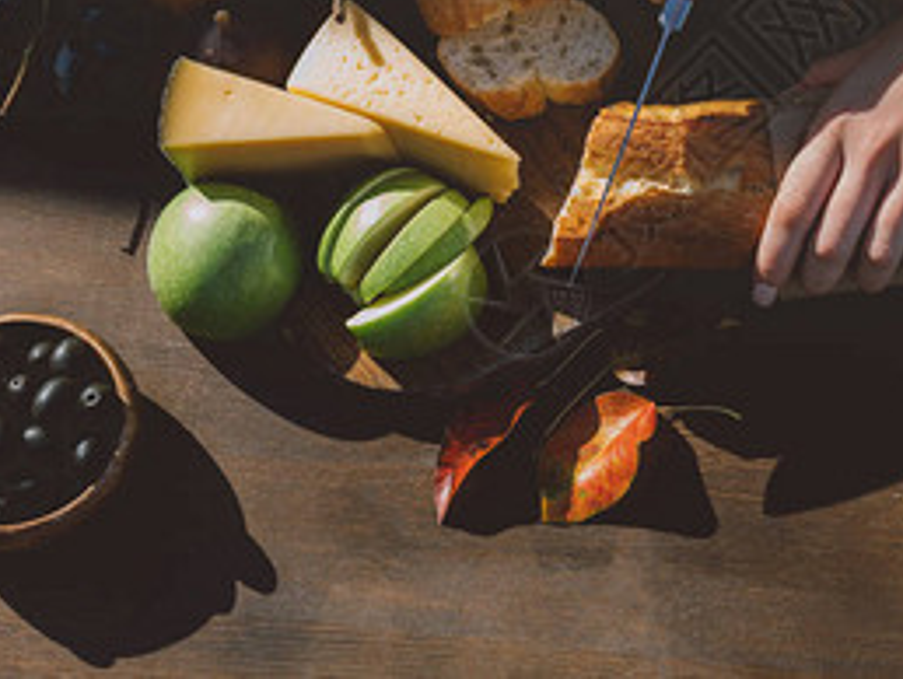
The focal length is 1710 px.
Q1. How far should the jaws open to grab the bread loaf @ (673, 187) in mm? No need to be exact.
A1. around 75 mm

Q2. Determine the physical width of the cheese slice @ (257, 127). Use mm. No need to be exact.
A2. around 42 mm

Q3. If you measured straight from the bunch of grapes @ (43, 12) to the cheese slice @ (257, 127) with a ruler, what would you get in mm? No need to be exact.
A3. around 130 mm

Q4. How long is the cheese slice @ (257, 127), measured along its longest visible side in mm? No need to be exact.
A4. around 107 mm

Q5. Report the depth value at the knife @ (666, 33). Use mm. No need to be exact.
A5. around 754 mm

